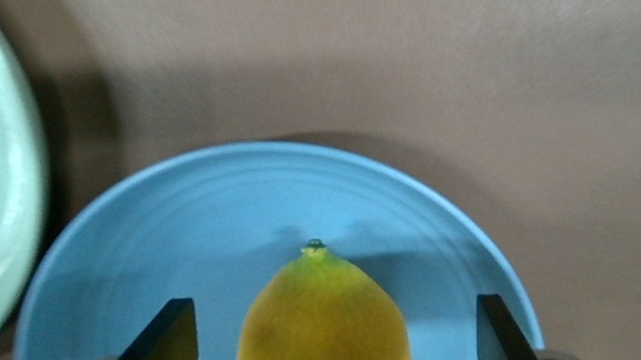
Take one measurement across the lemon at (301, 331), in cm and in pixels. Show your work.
True size ≈ 5.4 cm
Endpoints: (242, 331), (407, 331)
Apparent size = 407 − 242 = 165 px
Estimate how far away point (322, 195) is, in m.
0.179
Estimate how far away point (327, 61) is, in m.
0.182
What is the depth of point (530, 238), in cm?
19.4
